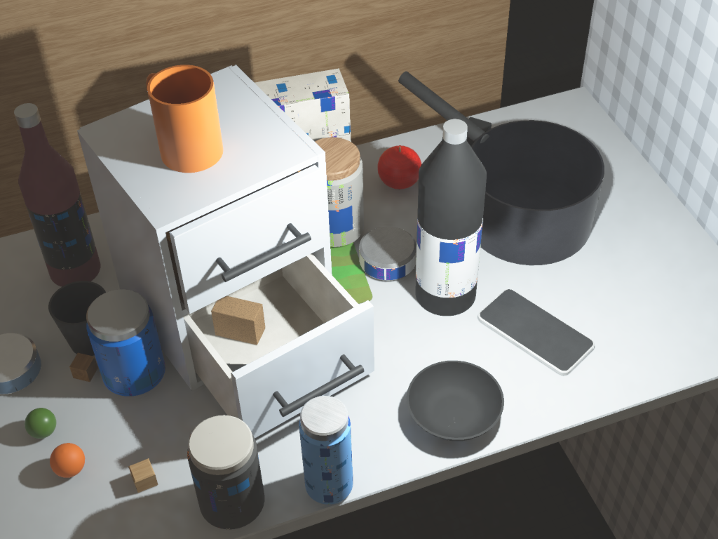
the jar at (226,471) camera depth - 1.23 metres.
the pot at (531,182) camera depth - 1.73 metres.
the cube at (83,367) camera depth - 1.47 metres.
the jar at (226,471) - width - 0.08 metres.
